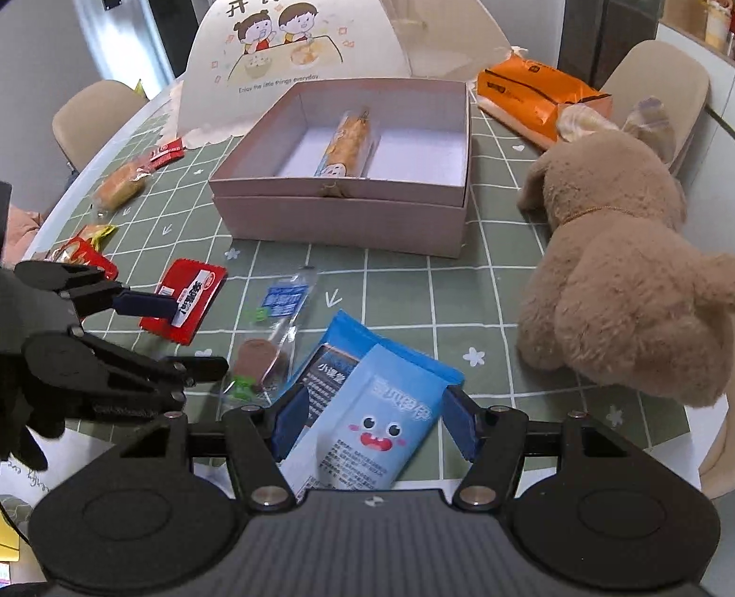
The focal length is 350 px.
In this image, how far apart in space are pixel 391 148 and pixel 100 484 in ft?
1.228

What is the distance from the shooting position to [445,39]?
45.2cm

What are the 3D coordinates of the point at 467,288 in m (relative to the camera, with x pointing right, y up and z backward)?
(0.072, 0.007, -0.246)

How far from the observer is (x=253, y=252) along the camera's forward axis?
0.952ft

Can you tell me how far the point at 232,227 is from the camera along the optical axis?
29.0 centimetres

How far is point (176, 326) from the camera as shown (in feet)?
0.821

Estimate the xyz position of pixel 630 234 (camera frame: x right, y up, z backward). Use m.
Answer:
(0.124, 0.031, -0.131)

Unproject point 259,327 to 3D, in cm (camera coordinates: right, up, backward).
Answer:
(-7.8, -2.1, -24.6)

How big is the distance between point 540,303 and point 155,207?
0.411m

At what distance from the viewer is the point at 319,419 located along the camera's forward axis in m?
0.190

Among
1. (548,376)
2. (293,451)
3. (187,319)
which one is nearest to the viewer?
(293,451)

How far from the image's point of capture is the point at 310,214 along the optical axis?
10.18 inches

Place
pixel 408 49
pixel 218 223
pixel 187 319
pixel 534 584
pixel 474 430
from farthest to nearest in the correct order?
pixel 408 49
pixel 218 223
pixel 187 319
pixel 474 430
pixel 534 584

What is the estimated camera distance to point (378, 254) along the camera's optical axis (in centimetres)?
27.3

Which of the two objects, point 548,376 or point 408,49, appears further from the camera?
point 408,49

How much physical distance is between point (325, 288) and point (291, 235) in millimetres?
59

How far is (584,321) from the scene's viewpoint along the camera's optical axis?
0.416 ft

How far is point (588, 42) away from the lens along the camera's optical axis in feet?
3.622

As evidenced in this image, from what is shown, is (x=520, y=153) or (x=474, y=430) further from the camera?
(x=520, y=153)

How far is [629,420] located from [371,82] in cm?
39.1

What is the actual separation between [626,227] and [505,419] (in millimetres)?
131

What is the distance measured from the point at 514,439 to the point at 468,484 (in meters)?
0.022

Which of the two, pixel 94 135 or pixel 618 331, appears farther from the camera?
pixel 94 135
